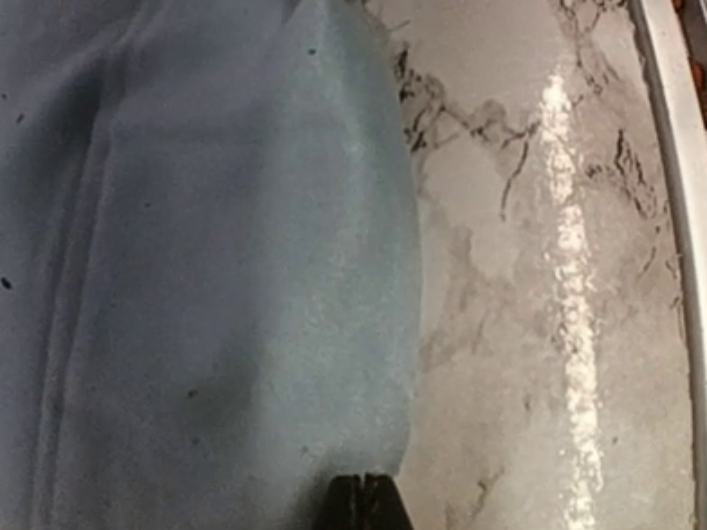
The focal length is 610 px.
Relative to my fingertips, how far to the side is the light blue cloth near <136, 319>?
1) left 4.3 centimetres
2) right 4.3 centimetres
1)
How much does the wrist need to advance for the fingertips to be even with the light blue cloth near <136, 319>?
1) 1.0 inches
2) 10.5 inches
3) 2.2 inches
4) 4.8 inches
1)
